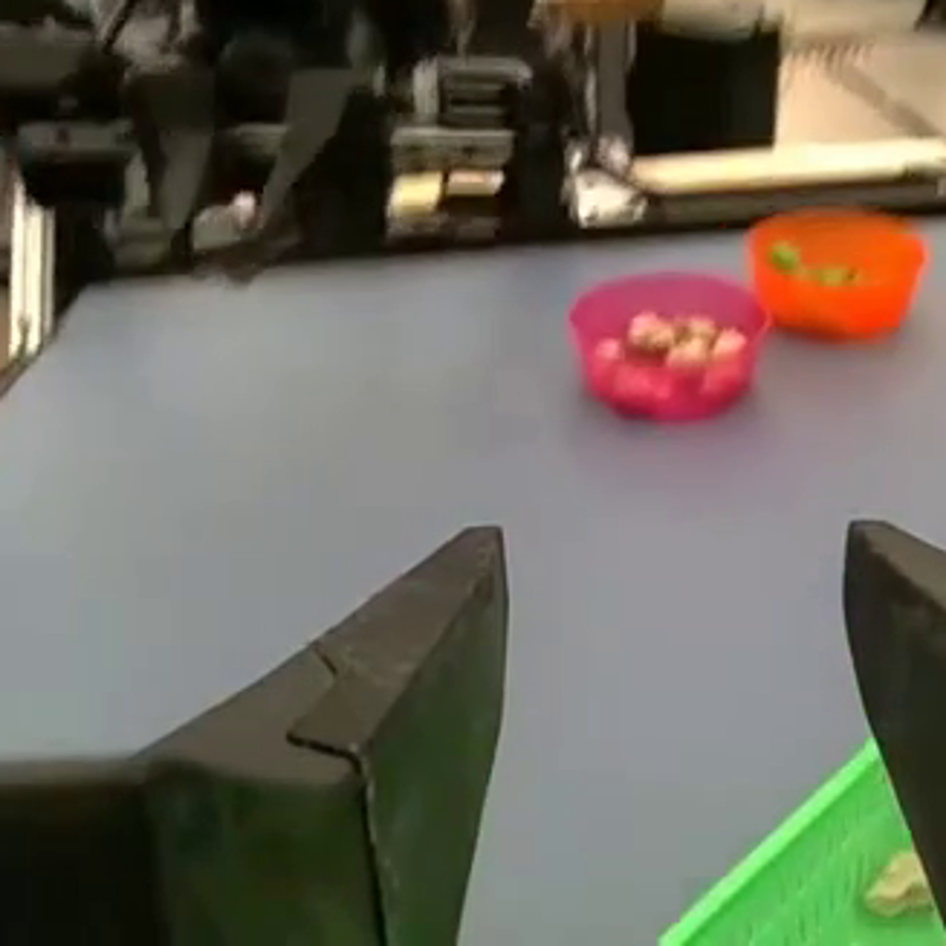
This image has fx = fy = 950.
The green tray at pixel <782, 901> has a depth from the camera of 26.7 centimetres.
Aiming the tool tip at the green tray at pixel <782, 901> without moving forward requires 4.6 centimetres to the right and 16.5 centimetres down.
